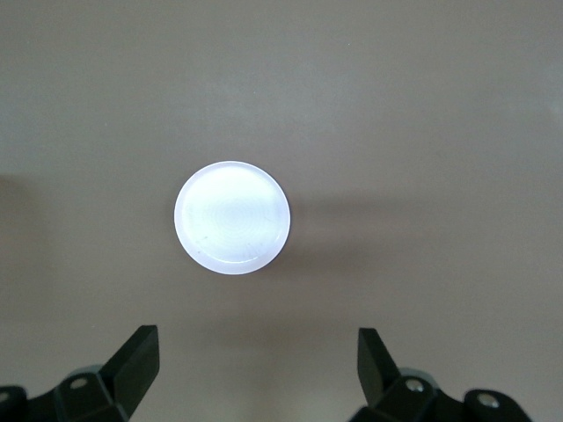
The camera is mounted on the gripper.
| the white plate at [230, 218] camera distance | 55.2 centimeters. |
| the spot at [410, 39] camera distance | 50.6 centimeters. |
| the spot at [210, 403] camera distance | 61.1 centimeters. |
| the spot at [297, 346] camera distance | 59.1 centimeters. |
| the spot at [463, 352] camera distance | 58.5 centimeters. |
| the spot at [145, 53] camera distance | 51.2 centimeters. |
